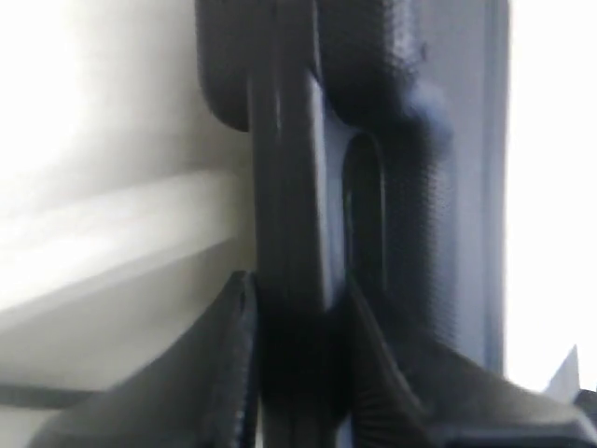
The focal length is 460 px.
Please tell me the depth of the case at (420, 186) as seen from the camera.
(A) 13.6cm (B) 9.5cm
A
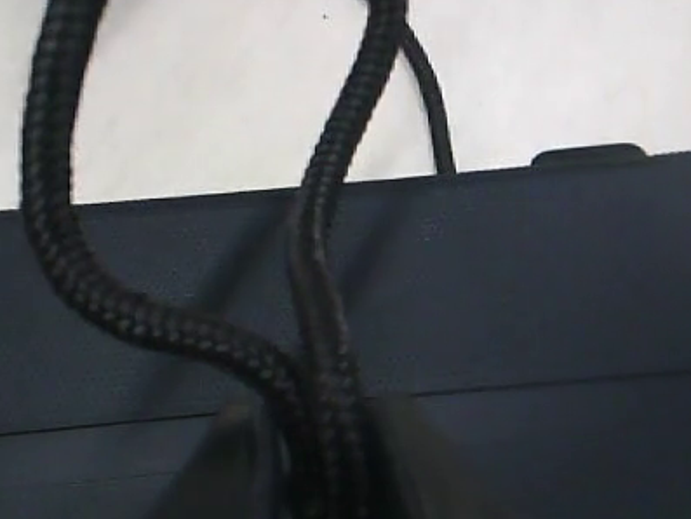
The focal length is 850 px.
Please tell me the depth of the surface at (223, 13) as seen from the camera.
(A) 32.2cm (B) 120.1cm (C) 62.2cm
A
